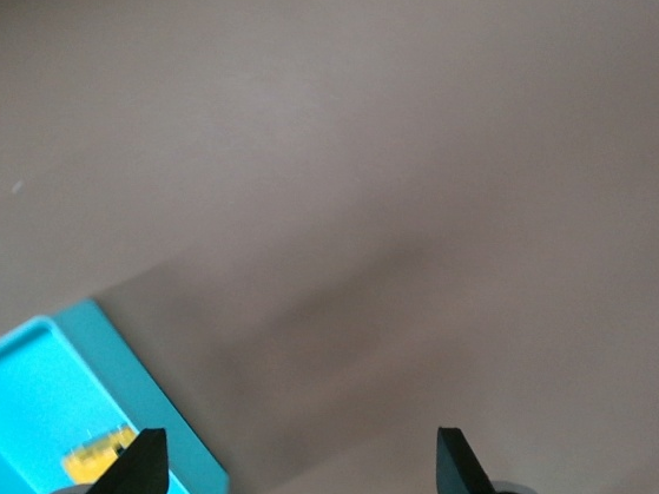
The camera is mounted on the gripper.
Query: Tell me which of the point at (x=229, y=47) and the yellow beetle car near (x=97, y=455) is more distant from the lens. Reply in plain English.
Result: Checking the point at (x=229, y=47) against the yellow beetle car near (x=97, y=455), the farther from the camera turns out to be the yellow beetle car near (x=97, y=455).
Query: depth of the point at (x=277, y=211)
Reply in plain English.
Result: The camera sees the point at (x=277, y=211) at a depth of 21 inches.
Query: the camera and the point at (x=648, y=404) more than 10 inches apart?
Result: yep
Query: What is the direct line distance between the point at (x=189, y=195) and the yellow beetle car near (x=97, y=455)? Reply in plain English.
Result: The 3D distance between the point at (x=189, y=195) and the yellow beetle car near (x=97, y=455) comes to 14 inches.
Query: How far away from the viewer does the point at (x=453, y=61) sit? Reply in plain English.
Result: The camera is separated from the point at (x=453, y=61) by 20 inches.
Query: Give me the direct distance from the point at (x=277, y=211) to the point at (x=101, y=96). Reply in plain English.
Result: Taking depth into account, the point at (x=277, y=211) and the point at (x=101, y=96) are 9 inches apart.
